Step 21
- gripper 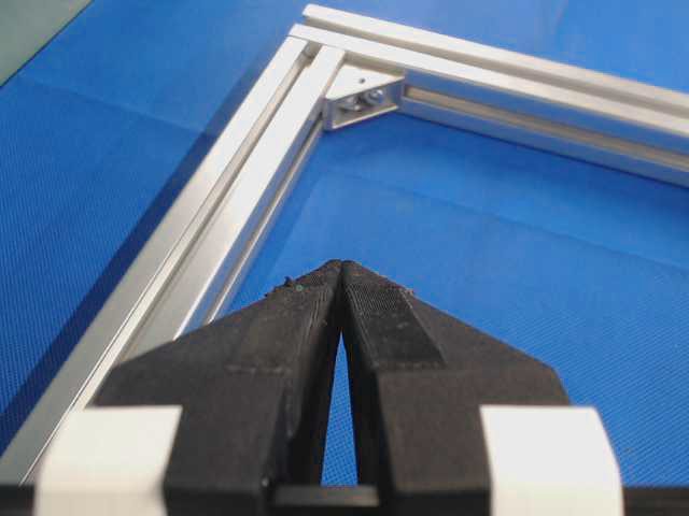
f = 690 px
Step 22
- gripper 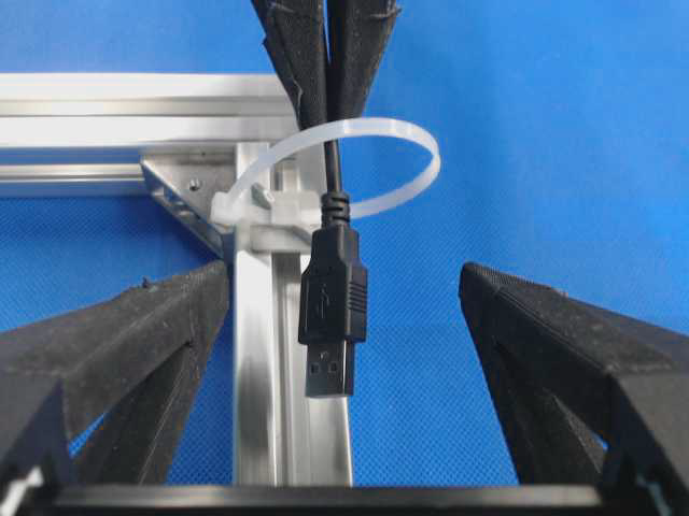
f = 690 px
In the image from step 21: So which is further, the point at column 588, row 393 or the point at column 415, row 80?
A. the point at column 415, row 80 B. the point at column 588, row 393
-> A
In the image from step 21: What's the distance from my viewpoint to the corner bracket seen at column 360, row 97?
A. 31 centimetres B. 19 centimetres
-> A
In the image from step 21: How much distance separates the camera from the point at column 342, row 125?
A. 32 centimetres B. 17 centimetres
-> A
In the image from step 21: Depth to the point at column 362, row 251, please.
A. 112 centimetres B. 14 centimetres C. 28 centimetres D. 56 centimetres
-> C
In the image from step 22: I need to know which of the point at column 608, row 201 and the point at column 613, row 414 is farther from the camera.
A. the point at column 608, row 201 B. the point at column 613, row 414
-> A
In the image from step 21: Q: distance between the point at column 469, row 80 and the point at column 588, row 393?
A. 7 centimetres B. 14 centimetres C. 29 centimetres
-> B
